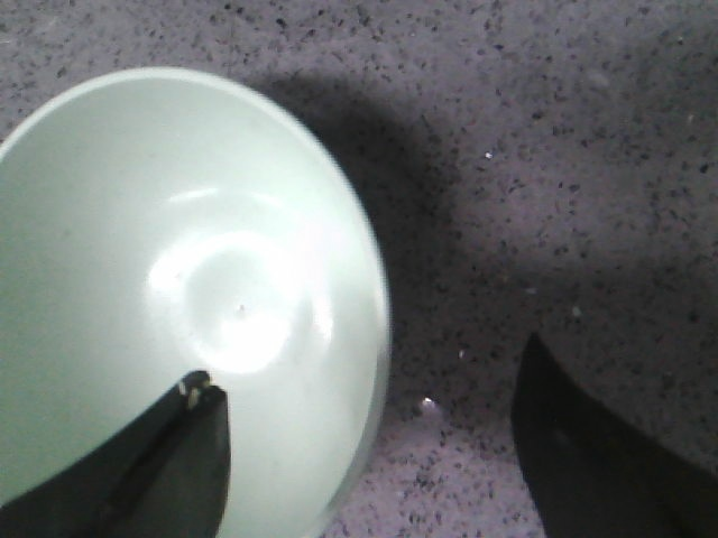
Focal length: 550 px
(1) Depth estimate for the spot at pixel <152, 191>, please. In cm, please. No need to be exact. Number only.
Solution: 19
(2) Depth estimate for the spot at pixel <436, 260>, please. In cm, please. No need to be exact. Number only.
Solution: 18
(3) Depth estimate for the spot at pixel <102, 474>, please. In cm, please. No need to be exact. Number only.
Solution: 7
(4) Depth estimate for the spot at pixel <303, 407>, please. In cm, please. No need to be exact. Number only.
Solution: 18
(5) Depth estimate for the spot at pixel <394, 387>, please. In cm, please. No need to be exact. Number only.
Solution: 18
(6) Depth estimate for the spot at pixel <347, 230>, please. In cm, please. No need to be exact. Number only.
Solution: 14
